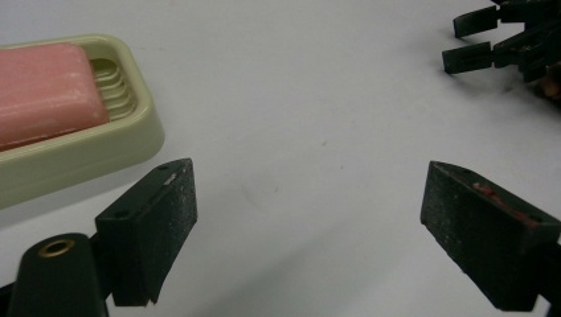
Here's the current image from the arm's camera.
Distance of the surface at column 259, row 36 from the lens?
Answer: 26.9cm
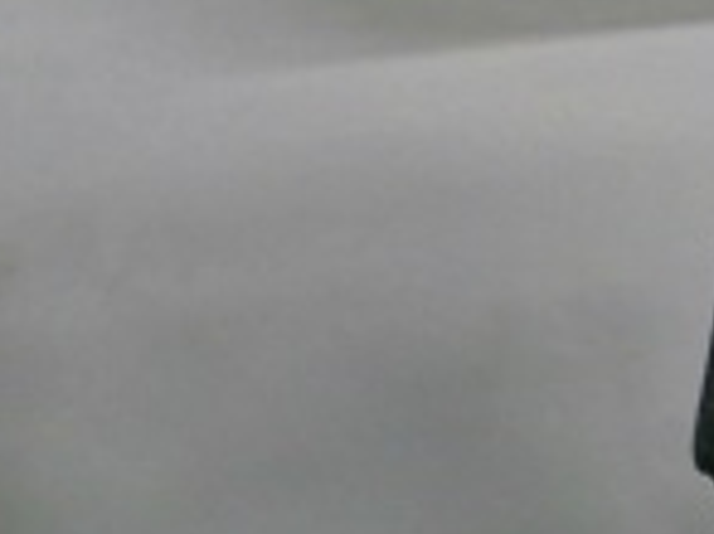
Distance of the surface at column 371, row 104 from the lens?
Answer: 14.1cm
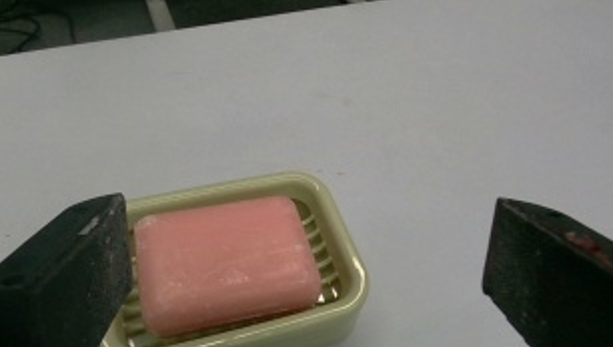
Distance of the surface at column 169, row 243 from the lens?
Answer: 18.2cm
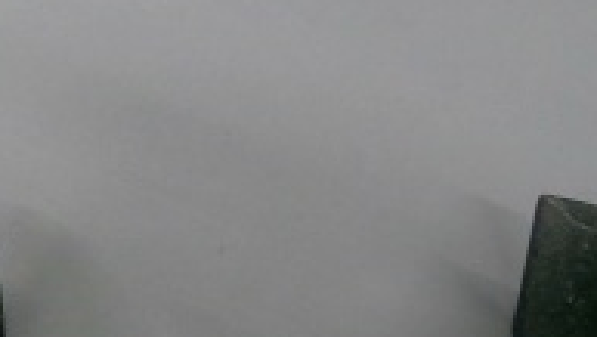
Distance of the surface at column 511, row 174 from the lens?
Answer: 12.1cm
